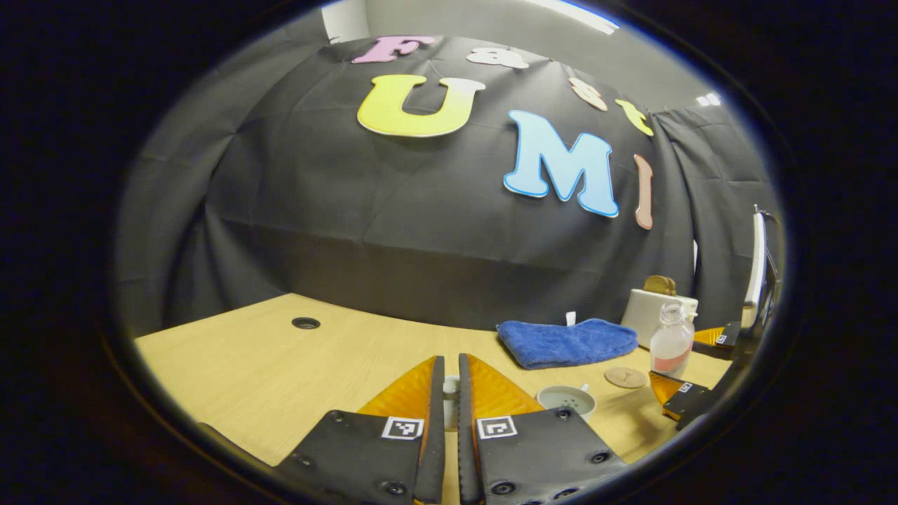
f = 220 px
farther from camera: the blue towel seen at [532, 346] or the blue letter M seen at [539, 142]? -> The blue letter M
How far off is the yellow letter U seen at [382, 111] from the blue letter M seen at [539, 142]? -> 454 mm
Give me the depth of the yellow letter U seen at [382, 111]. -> 471 mm
